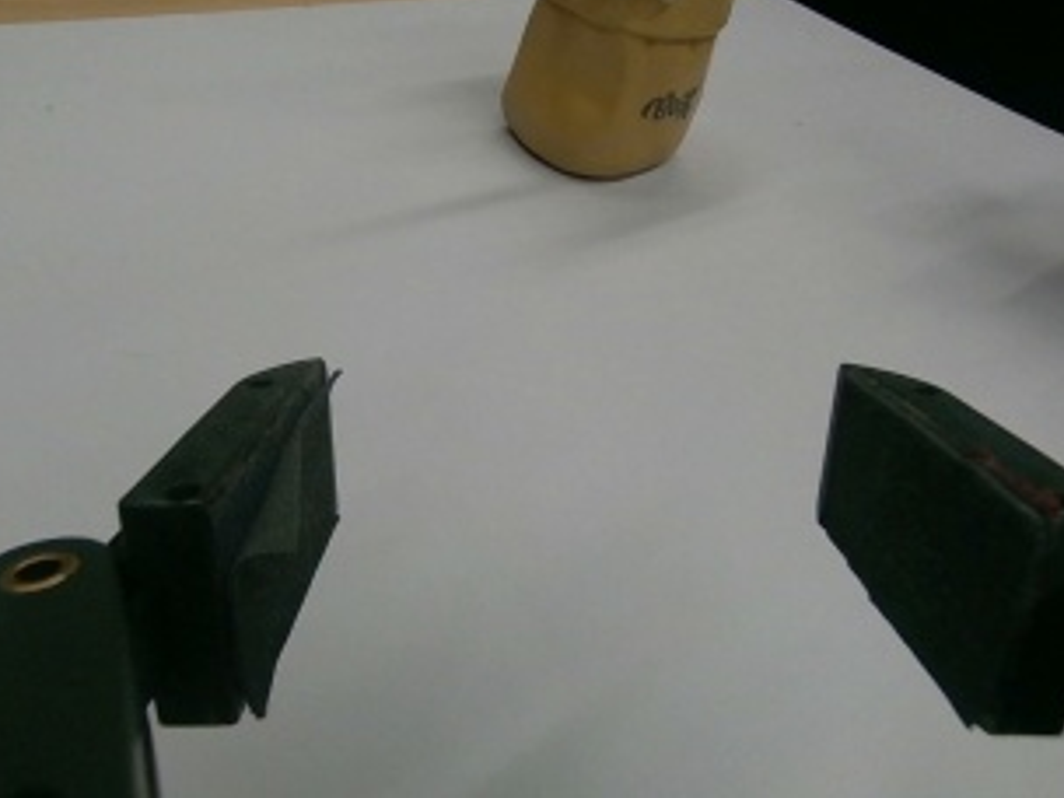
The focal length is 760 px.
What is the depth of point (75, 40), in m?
0.32
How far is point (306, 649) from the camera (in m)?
0.15
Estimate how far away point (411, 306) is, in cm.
23.8
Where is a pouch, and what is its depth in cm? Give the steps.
Pixel: (617, 68)
Endpoints: (527, 27), (700, 85)
Apparent size = sqrt((700 - 527)^2 + (85 - 27)^2) = 182 px
Actual size ≈ 7.3 cm
Depth = focal length * actual size / apparent size = 760 * 7.3 / 182 = 30.5 cm
